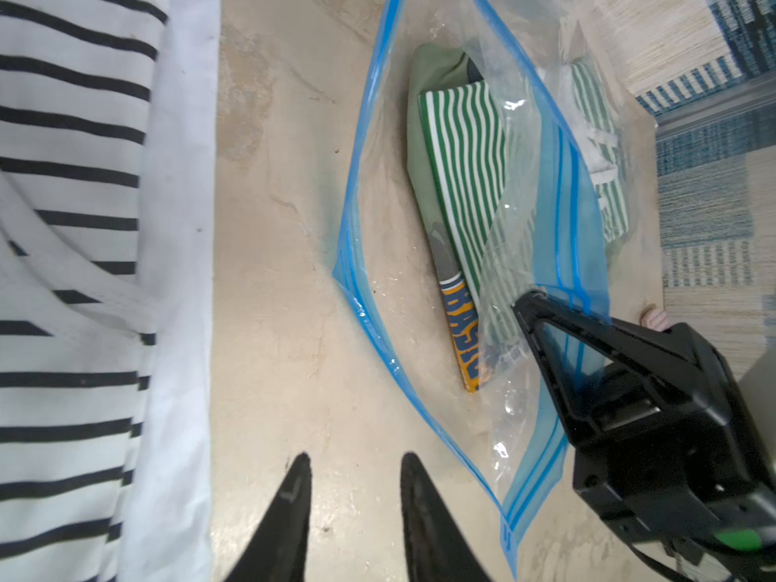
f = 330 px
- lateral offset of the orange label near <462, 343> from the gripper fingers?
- Right by 8.2 cm.
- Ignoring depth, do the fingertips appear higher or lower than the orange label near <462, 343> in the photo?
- Lower.
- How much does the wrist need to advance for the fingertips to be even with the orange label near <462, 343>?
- 14.7 cm.
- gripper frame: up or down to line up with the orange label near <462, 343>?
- Down.
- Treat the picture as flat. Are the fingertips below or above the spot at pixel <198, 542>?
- Above.
